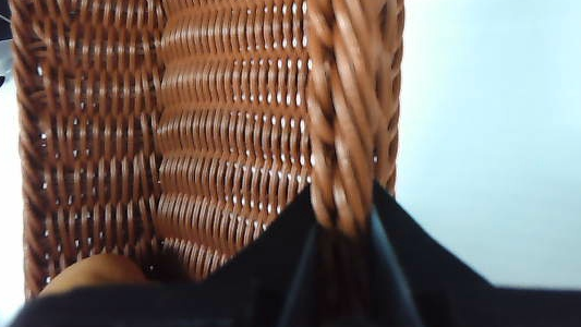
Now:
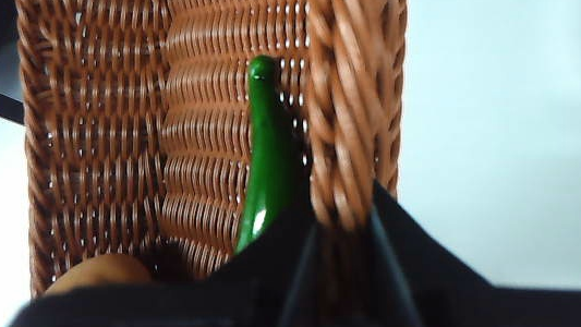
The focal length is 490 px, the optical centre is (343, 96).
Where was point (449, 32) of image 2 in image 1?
[545, 17]
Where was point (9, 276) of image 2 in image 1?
hidden
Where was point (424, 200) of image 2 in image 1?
[512, 174]
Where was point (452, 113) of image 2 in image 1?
[545, 95]
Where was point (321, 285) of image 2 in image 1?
on the gripper
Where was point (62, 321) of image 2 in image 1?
on the gripper
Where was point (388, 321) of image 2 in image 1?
on the gripper
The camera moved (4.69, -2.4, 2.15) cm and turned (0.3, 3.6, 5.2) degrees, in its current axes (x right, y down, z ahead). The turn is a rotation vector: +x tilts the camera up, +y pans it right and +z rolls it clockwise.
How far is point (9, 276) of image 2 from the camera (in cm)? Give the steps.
In image 1: hidden, so can't triangulate
Estimated depth ≈ 53.3 cm
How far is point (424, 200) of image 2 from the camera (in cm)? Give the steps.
In image 1: (512, 174)
Lens distortion: small
Without the rotation = (512, 174) rotated by (-0.3, -3.6, -5.2) degrees = (485, 161)
Disparity in x = 485 − 424 = 61 px
Pixels from centre = 485 − 343 = 142 px
Depth = (focal length × move right − pixels from centre × move ahead) / disparity = (490 × 4.69 − 142 × 2.15) / 61 = (2298.1 − 305.3) / 61 = 1992.8 / 61 = 32.7 cm
